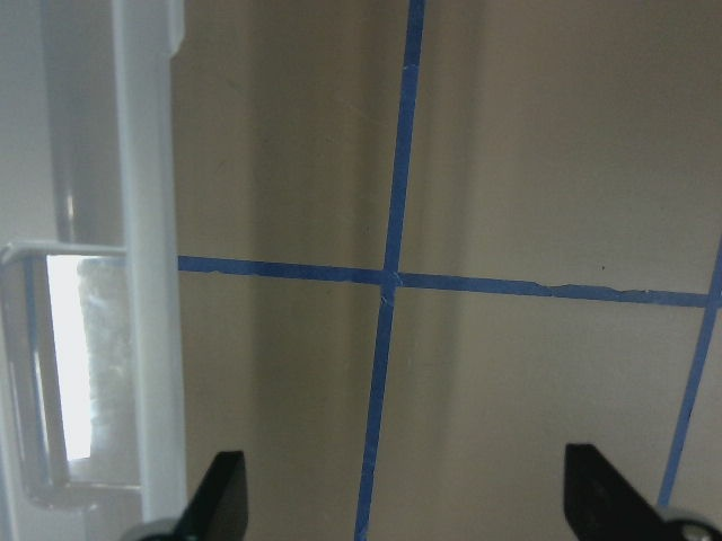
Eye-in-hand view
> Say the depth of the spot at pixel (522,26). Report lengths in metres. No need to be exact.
0.32 m
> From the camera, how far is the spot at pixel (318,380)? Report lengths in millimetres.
366 mm
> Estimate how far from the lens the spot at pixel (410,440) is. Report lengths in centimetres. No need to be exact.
38 cm
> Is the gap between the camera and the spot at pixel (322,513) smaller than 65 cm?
yes
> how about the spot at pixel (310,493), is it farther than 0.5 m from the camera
no
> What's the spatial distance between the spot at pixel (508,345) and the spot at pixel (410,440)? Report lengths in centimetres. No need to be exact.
10 cm
